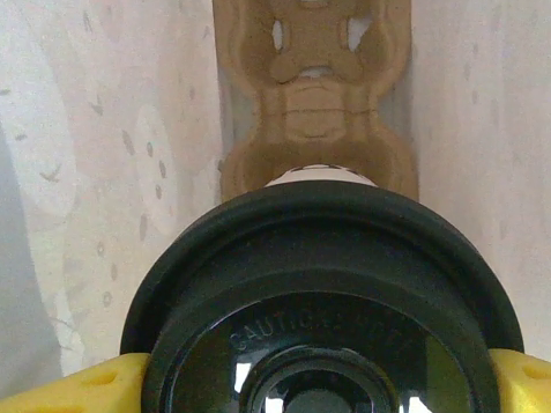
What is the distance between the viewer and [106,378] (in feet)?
0.278

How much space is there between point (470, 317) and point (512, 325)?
0.047 feet

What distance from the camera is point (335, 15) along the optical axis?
0.266 metres

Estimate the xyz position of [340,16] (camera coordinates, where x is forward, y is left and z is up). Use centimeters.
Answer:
(26.6, -3.9, 11.3)

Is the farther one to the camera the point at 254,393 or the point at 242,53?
the point at 242,53

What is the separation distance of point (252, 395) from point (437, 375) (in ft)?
0.110

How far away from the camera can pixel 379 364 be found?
0.079 metres

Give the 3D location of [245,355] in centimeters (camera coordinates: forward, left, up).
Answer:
(8.1, 0.5, -2.7)

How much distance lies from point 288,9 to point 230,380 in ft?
0.779

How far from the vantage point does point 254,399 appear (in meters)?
0.082

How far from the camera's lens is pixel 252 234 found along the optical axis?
8.7 centimetres

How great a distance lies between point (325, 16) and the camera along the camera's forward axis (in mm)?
266

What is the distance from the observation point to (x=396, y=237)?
8.5 centimetres

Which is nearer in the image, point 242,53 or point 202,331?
point 202,331

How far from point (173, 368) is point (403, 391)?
1.64 inches

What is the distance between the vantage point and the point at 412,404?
8.0 cm

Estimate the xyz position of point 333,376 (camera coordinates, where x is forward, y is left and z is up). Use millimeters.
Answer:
(80, -10, -30)

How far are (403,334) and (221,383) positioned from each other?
34 mm

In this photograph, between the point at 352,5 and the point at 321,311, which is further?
the point at 352,5

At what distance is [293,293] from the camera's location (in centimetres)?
7.6

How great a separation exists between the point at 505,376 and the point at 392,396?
0.067 feet
